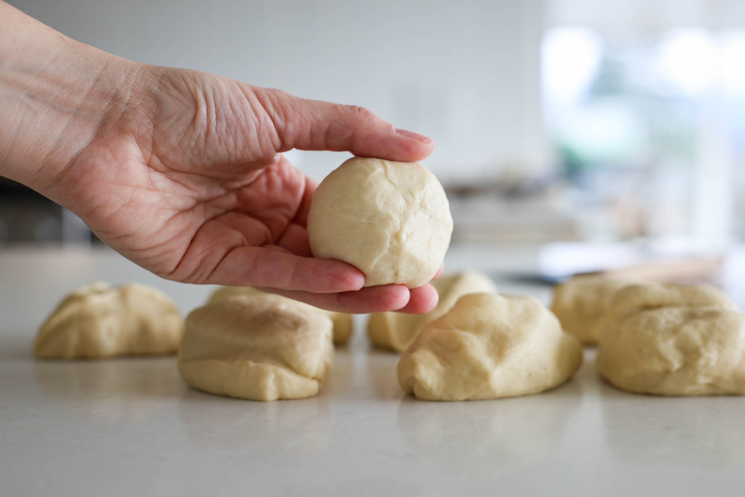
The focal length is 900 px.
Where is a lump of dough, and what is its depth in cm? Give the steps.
Location: (489, 352)
Endpoints: (398, 367), (578, 340)
Size in the image = sqrt((578 - 398)^2 + (367 - 340)^2) = 182 px
Real size: about 8.0 cm
Distance from the camera = focal length * real size / size in the image = 900 * 8.0 / 182 = 39.6 cm
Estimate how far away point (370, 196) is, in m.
0.392
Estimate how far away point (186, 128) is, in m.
0.401
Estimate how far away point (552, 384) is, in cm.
40.2
